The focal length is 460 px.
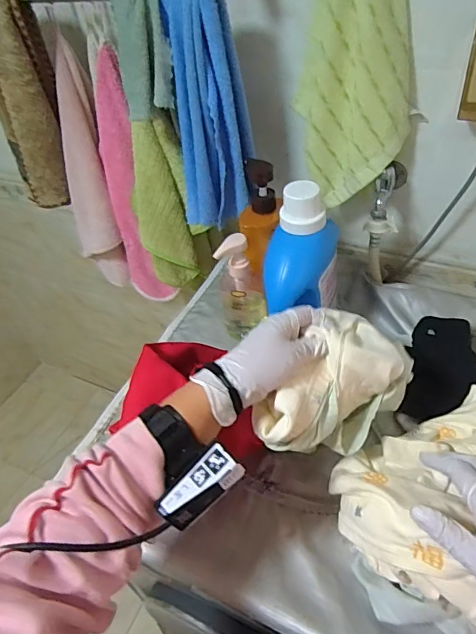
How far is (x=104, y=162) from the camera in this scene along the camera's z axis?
834mm

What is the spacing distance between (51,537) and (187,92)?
0.543m

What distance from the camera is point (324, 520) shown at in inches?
21.78

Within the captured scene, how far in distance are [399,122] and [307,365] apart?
0.397 m

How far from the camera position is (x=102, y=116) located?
79.3cm

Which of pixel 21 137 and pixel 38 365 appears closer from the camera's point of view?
pixel 21 137

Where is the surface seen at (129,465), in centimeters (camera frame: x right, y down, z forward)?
(-8.6, 11.7, 37.6)

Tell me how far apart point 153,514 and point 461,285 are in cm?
68.4

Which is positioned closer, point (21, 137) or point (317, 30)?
point (317, 30)

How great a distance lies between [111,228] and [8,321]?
1.043 m

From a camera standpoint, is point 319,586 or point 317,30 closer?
point 319,586

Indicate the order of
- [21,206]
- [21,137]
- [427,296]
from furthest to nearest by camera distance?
[21,206] → [21,137] → [427,296]

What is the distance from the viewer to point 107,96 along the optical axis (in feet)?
2.530

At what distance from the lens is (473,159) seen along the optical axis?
630 mm

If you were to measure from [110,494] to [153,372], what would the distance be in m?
0.254

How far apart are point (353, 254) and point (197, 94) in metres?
0.429

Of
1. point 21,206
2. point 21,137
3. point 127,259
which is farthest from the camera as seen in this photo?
point 21,206

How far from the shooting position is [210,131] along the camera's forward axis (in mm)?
642

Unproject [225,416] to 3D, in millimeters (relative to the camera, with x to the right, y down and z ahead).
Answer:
(-11, 87, 416)

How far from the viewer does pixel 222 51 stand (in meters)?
0.585

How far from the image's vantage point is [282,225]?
0.602 m

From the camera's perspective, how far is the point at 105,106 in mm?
783

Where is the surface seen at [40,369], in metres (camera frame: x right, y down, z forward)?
(-0.807, 0.211, 1.934)
